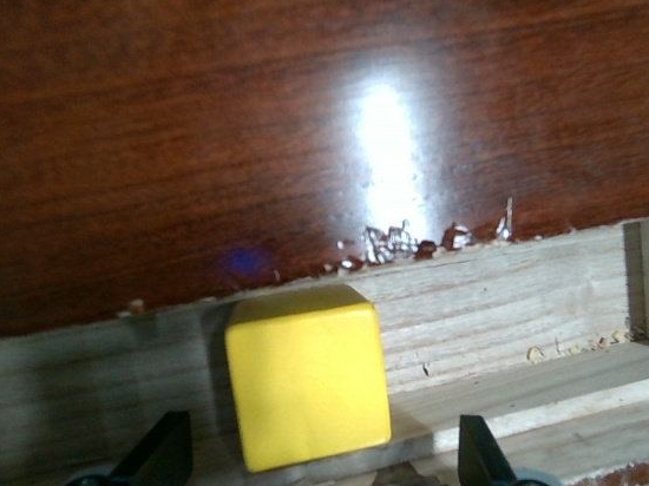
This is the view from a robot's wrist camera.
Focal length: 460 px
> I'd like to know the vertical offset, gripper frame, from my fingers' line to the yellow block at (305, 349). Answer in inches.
1.3 inches up.
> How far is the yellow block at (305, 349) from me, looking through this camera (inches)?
5.7 inches.
